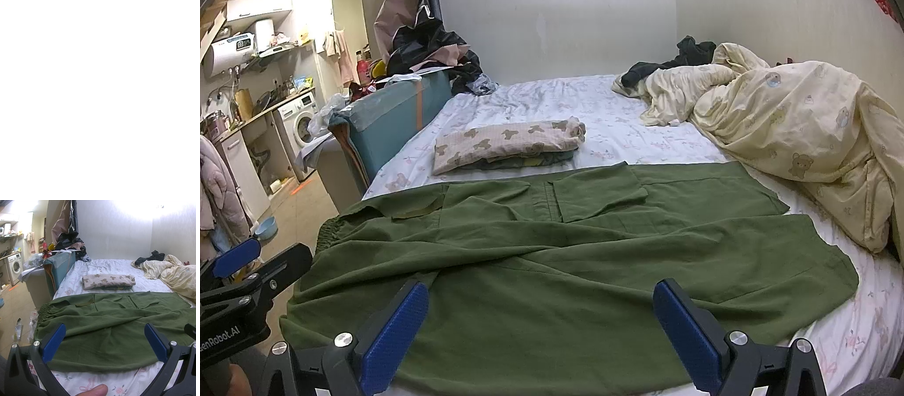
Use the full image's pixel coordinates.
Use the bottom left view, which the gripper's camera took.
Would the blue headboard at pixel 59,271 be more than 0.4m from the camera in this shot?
yes
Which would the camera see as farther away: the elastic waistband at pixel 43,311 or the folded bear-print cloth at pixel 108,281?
the folded bear-print cloth
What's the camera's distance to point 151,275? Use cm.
approximately 84.6cm
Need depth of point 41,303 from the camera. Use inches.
approximately 33.8in
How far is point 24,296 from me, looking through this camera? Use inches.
approximately 52.4in
